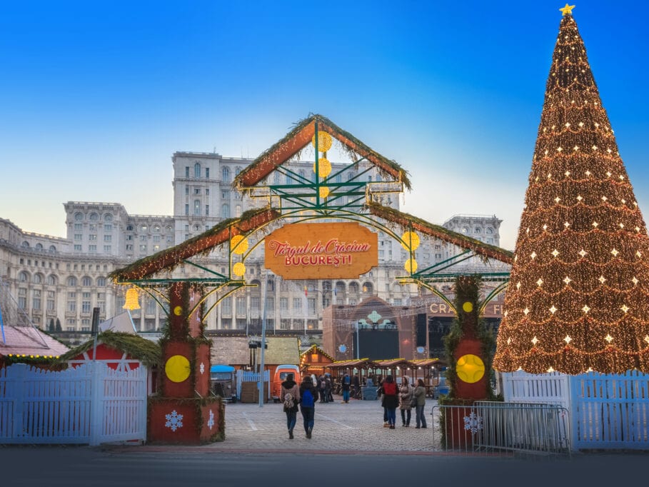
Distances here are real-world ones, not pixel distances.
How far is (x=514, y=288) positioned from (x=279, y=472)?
606cm

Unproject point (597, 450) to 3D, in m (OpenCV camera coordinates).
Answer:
(5.22, 3.95, 13.00)

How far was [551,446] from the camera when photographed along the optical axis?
40.3 ft

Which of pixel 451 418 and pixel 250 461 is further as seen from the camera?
pixel 451 418

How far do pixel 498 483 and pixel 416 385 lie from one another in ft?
42.3

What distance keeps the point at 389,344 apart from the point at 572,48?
54052 millimetres

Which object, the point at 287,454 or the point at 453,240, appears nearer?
the point at 287,454

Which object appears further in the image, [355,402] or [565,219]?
[355,402]

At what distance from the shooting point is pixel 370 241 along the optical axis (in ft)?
52.9

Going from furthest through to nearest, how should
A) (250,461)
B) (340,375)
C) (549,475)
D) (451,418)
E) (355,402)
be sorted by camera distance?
(340,375), (355,402), (451,418), (250,461), (549,475)

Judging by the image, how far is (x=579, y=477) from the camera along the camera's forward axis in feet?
32.0

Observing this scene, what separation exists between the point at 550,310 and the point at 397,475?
4656 mm

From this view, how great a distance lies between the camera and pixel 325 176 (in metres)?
16.2

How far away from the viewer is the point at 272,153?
16.7 m

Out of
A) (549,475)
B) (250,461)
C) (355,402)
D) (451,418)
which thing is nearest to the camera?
(549,475)

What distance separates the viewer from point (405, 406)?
21972 mm

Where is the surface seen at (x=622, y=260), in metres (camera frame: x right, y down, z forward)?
(5.53, 0.31, 12.64)

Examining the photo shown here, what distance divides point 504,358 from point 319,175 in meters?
6.01

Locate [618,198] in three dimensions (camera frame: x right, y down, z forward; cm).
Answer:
(559, -86, 1295)

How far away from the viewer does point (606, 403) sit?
13.0 metres

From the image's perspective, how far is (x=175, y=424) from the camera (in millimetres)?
15823

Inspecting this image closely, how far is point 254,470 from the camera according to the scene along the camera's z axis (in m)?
10.8

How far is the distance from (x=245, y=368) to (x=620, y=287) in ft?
124
